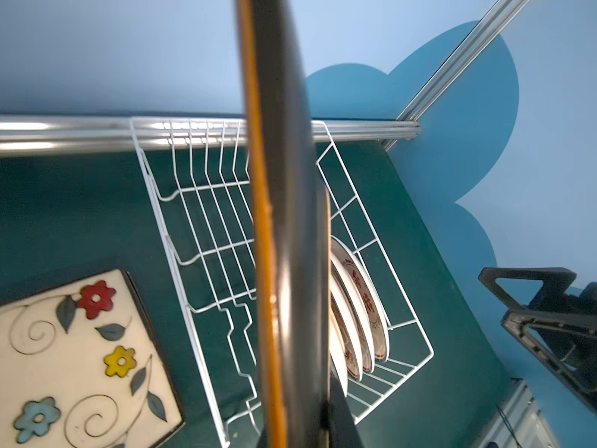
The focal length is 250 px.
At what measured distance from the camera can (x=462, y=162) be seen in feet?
2.090

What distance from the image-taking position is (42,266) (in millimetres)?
325

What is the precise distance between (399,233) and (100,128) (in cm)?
60.0

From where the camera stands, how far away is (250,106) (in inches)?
2.52

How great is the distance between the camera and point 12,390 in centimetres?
26.2

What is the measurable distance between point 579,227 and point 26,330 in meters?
0.906

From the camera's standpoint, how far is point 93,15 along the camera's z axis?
10.89 inches

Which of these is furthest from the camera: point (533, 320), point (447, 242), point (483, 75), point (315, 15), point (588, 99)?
point (447, 242)

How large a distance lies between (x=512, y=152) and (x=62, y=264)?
84.3cm

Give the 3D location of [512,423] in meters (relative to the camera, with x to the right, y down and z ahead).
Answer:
(0.488, 0.423, 0.523)

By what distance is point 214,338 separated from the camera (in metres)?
0.366

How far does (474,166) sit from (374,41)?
0.383 m

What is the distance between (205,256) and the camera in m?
0.404

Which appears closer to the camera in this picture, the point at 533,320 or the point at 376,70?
the point at 533,320

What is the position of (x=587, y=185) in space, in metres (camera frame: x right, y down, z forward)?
(0.564, -0.070, 0.471)

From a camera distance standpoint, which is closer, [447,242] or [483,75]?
[483,75]

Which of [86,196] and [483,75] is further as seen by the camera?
[483,75]

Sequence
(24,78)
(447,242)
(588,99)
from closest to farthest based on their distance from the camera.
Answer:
(24,78) → (588,99) → (447,242)

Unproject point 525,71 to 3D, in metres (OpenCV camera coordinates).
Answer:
(0.470, -0.294, 0.518)

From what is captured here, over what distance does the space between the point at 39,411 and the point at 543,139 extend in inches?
35.17

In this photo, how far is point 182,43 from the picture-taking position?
334 millimetres

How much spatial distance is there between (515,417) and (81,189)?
0.951 meters

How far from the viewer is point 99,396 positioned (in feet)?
0.934
